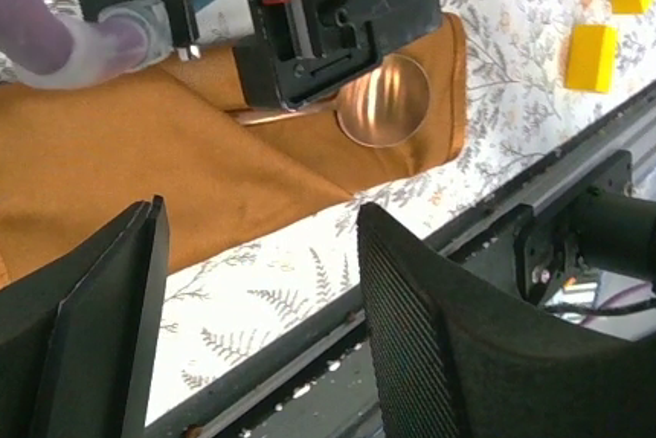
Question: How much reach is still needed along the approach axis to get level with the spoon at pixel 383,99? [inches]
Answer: I'd say 5.5 in.

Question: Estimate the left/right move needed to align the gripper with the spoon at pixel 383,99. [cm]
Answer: It's 6.0 cm right.

